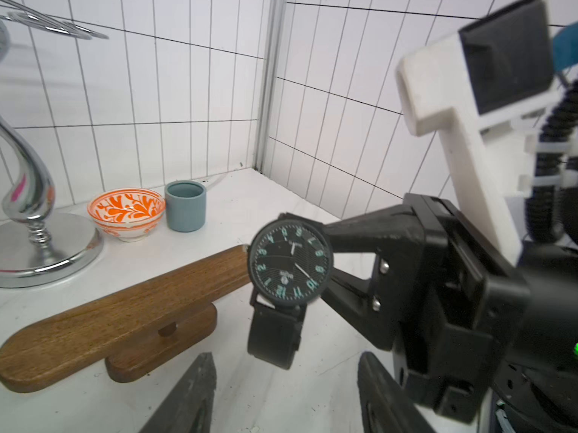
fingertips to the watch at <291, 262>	1.5 in.
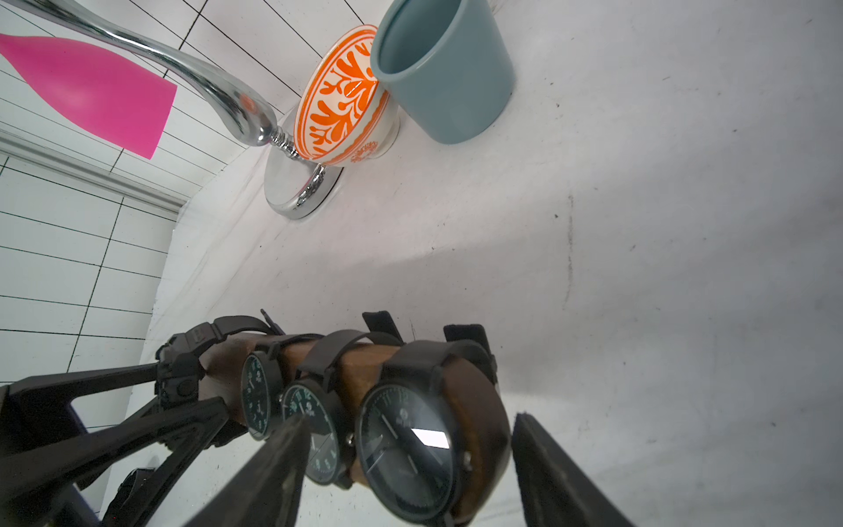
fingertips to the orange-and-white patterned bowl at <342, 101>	11.6 in.
